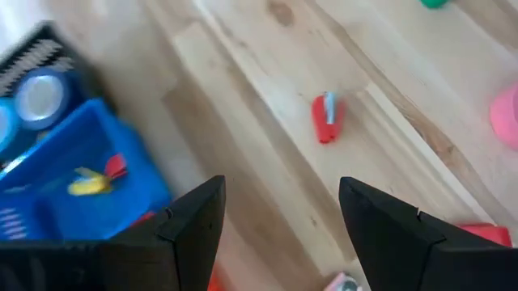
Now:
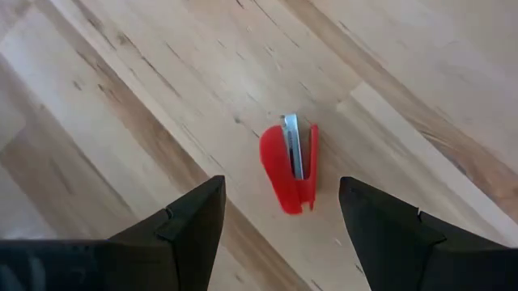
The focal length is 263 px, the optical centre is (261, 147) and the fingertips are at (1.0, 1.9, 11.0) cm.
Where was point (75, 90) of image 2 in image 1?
[210, 67]
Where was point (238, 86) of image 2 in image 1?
[302, 76]
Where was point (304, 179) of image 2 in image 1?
[333, 124]
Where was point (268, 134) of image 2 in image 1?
[316, 100]
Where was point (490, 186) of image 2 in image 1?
[435, 145]
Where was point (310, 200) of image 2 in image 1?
[334, 137]
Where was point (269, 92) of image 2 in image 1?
[319, 81]
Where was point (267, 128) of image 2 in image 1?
[316, 97]
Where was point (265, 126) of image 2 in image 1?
[315, 97]
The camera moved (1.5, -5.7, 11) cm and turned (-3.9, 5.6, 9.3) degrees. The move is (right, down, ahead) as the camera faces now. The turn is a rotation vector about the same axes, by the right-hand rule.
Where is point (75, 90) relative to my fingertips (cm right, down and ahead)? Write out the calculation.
Same point in image 1: (210, 67)
Lens distortion: small
Corrected for the turn = (210, 67) rotated by (3.9, -5.6, -9.3) degrees = (167, 57)
Parallax in x = 167 − 75 = 92 px
Pixels from centre = 167 − 261 = -94 px
Depth = (focal length × move right − pixels from centre × move ahead) / parallax = (263 × 1.5 − (-94) × 11) / 92 = (394.5 − (-1034)) / 92 = 1428.5 / 92 = 15.5 cm
Right of the camera = (x − centre x) × depth / focal length = (75 − 261) × 15.5 / 263 = -11.0 cm
Down from the camera = (y − centre y) × depth / focal length = (90 − 147) × 15.5 / 263 = -3.4 cm
Offset = (right, down, depth) − fingertips = (-11.0, -3.4, 15.5) − (1.0, 1.9, 11.0) = (-12.0, -5.3, 4.5) cm
Would closing now pinch that exact spot? no
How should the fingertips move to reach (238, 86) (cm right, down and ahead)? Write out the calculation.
Same point in image 1: (302, 76)
Lens distortion: small
Corrected for the turn = (302, 76) rotated by (3.9, -5.6, -9.3) degrees = (263, 53)
Parallax in y = 53 − 86 = -33 px
Pixels from centre = 53 − 147 = -94 px
Depth = (focal length × move down − pixels from centre × move ahead) / parallax = (263 × (-5.7) − (-94) × 11) / (-33) = (-1499.1 − (-1034)) / (-33) = -465.1 / (-33) = 14.1 cm
Right of the camera = (x − centre x) × depth / focal length = (238 − 261) × 14.1 / 263 = -1.2 cm
Down from the camera = (y − centre y) × depth / focal length = (86 − 147) × 14.1 / 263 = -3.3 cm
Offset = (right, down, depth) − fingertips = (-1.2, -3.3, 14.1) − (1.0, 1.9, 11.0) = (-2.2, -5.2, 3.1) cm
Would closing now pinch that exact spot? no
